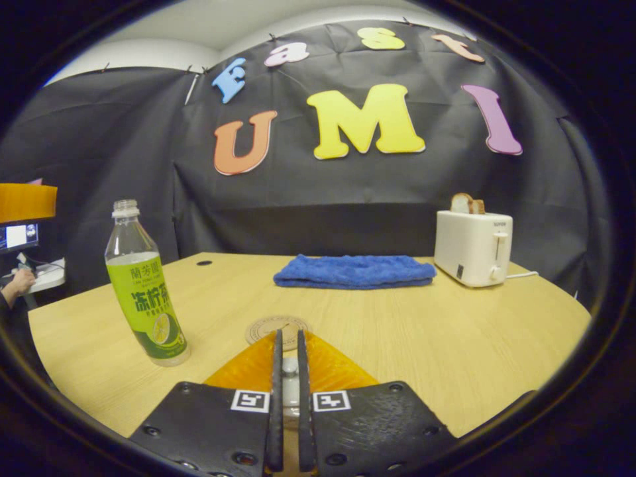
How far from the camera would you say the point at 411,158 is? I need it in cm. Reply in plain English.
Estimated at 54.0 cm.
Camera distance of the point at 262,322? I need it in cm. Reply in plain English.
It's roughly 27.9 cm from the lens.
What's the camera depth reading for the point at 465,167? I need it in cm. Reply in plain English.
Close to 47.2 cm.
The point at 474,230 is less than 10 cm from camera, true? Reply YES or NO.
NO
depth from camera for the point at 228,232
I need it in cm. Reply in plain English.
Roughly 79.0 cm.
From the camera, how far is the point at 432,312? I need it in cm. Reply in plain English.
Maybe 28.0 cm.
